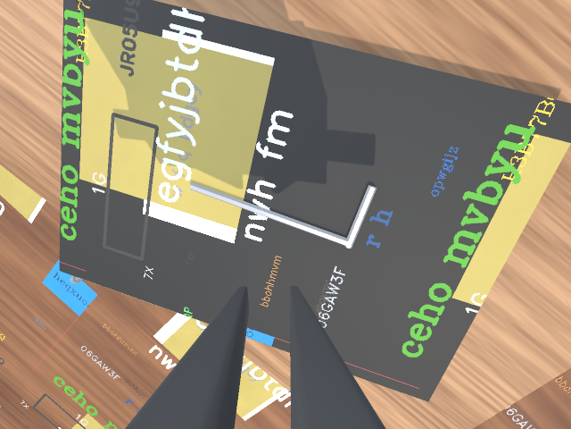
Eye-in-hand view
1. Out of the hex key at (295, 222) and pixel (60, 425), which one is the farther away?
pixel (60, 425)
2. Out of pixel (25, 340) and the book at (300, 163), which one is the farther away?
pixel (25, 340)
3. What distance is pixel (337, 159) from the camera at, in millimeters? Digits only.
131
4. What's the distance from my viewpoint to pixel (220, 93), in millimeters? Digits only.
132
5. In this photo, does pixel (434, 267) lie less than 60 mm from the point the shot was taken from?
no
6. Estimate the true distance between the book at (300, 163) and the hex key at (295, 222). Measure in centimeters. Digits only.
2.7
